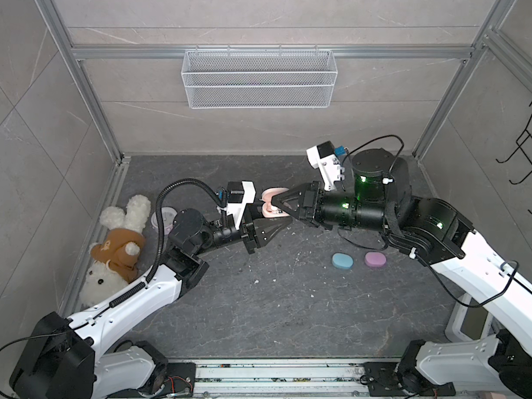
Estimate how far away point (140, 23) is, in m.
0.887
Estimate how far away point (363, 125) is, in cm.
116.4
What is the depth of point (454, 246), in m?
0.401
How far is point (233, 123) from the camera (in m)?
1.163
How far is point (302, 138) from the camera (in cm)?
121.2
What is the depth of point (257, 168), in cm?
119.2
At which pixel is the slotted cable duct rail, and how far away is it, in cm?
(282, 392), 74.1 cm
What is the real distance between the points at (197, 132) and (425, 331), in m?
0.952
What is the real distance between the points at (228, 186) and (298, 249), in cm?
48.0
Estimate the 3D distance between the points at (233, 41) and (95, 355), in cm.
83.1
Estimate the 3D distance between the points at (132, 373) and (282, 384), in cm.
35.6
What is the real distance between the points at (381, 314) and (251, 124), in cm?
73.7
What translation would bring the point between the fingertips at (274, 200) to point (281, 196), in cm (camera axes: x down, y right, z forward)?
-0.9, 1.1, -1.7
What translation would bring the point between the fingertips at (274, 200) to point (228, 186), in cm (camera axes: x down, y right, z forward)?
-2.6, -8.4, -0.5
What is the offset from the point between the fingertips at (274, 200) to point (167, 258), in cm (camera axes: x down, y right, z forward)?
11.0, -20.2, 1.6
